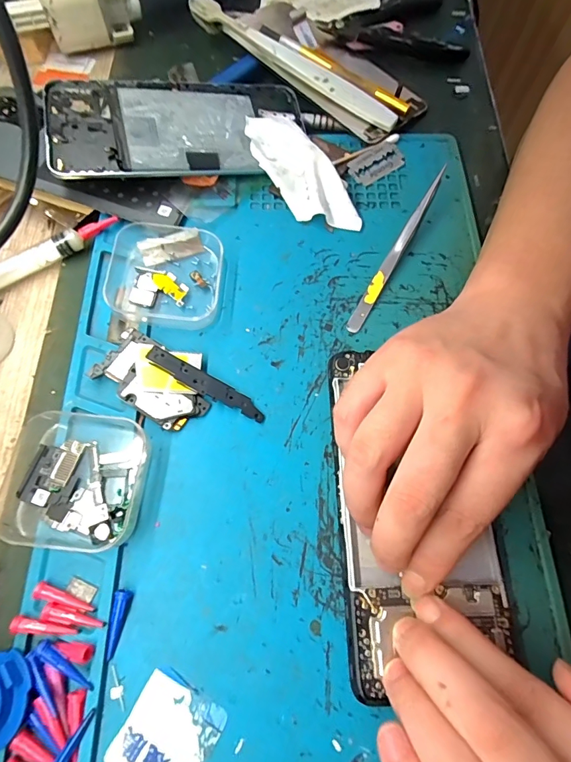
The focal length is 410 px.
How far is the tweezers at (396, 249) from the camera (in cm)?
25.9
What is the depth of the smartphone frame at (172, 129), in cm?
27.2
